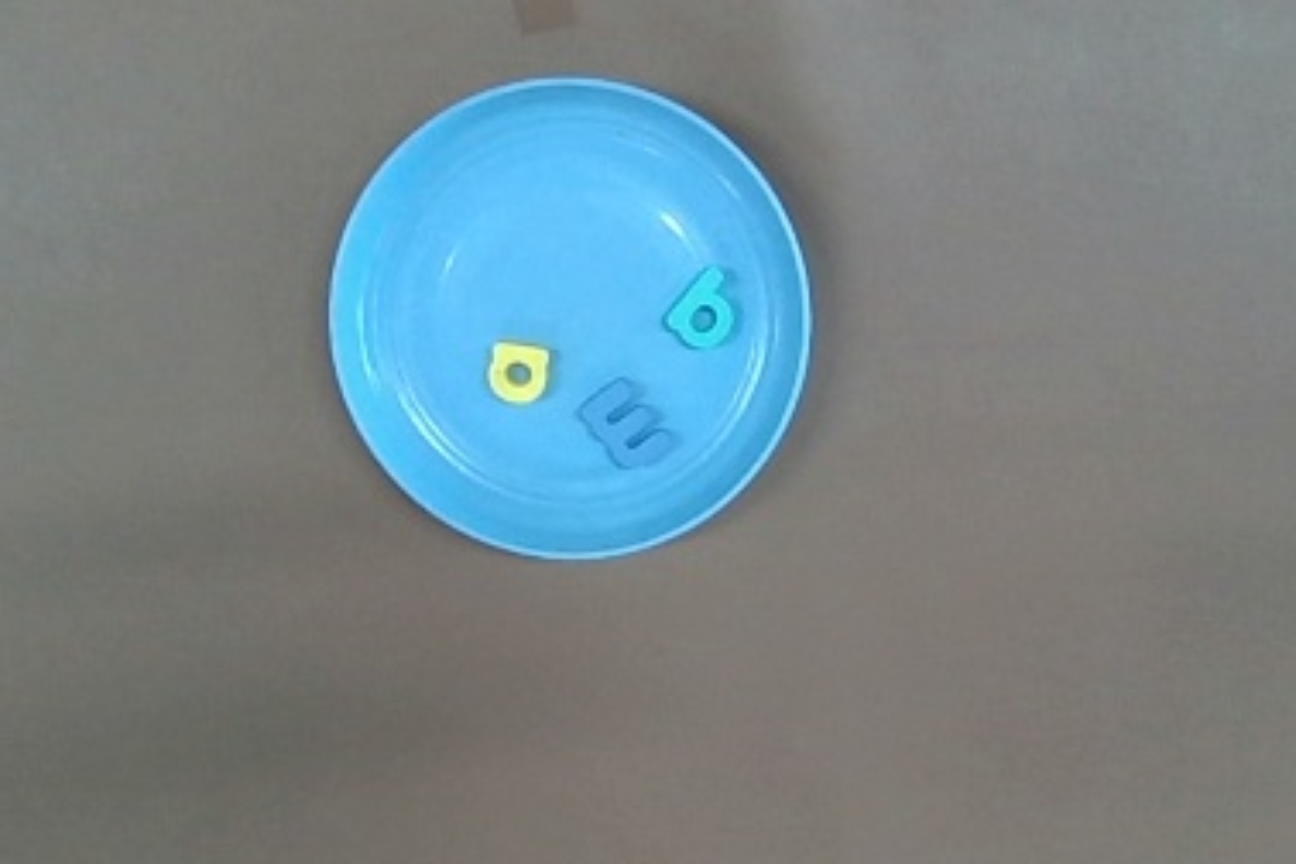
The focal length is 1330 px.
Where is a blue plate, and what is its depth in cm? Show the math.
Position in the image: (570, 293)
Edge pixels: (330, 318), (810, 318)
Span in pixels = 810 - 330 = 480 px
True span ≈ 19.8 cm
Depth = focal length × true span / span in pixels = 1330 × 19.8 / 480 = 54.9 cm
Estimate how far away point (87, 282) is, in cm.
56.5
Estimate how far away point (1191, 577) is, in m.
0.589
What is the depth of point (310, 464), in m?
0.578
